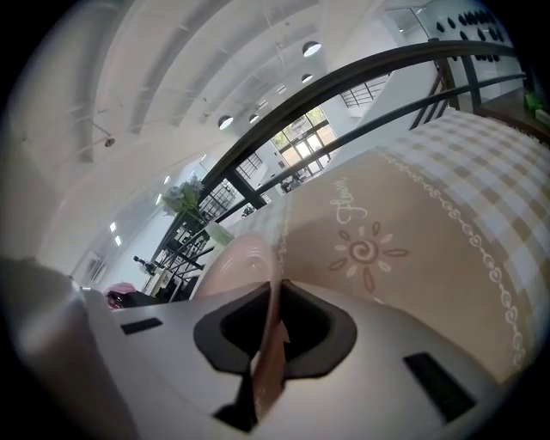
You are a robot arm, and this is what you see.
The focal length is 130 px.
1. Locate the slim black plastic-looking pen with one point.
No slim black plastic-looking pen in this image
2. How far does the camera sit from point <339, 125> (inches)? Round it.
230 in
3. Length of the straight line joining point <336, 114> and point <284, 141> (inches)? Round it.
130 in
